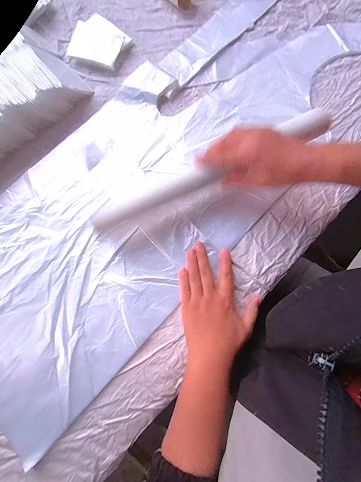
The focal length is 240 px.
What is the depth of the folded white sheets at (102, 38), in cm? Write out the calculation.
Endpoints: (76, 23), (130, 46)
Physical size ≈ 10.2 cm
Apparent size = sqrt((130 - 76)^2 + (46 - 23)^2) = 59 px
Depth = focal length * physical size / apparent size = 240 * 10.2 / 59 = 41.5 cm
